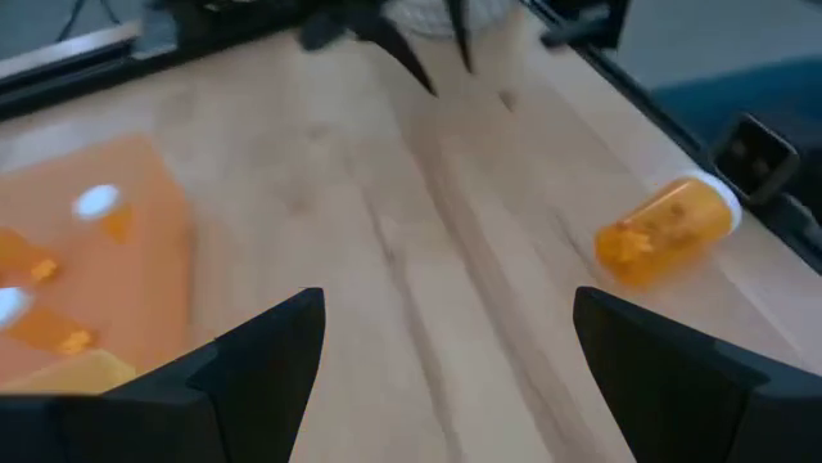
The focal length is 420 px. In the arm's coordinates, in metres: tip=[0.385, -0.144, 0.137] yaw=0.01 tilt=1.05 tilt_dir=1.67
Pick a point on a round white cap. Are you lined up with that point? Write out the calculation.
Round white cap: at (712, 179)
Going straight down, the gripper lands at: (474, 440)
Error right in the image ≈ 0.147 m
Error up in the image ≈ 0.119 m
Image right, in the arm's axes = (cos(yaw), sin(yaw)) = (cos(0.01), sin(0.01)) = (1.000, 0.010)
Image up, in the arm's axes = (-sin(yaw), cos(yaw)) = (-0.010, 1.000)
Move = error right · image right + error up · image up = 0.147 · (1.000, 0.010) + 0.119 · (-0.010, 1.000) = (0.146, 0.120) m
Target = tip + move = (0.385, -0.144) + (0.146, 0.120) = (0.531, -0.024) m
Distance to move = √(0.146² + 0.120²) = 0.189 m
Lined up (within 0.02 m)? 0.189 ≥ 0.02, so no
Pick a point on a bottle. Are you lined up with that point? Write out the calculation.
Bottle: at (689, 214)
Going straight down, the gripper lands at: (474, 440)
Error right in the image ≈ 0.128 m
Error up in the image ≈ 0.098 m
Image right, in the arm's axes = (cos(yaw), sin(yaw)) = (cos(0.01), sin(0.01)) = (1.000, 0.010)
Image up, in the arm's axes = (-sin(yaw), cos(yaw)) = (-0.010, 1.000)
Move = error right · image right + error up · image up = 0.128 · (1.000, 0.010) + 0.098 · (-0.010, 1.000) = (0.127, 0.099) m
Target = tip + move = (0.385, -0.144) + (0.127, 0.099) = (0.512, -0.045) m
Distance to move = √(0.127² + 0.099²) = 0.161 m
Lined up (within 0.02 m)? 0.161 ≥ 0.02, so no
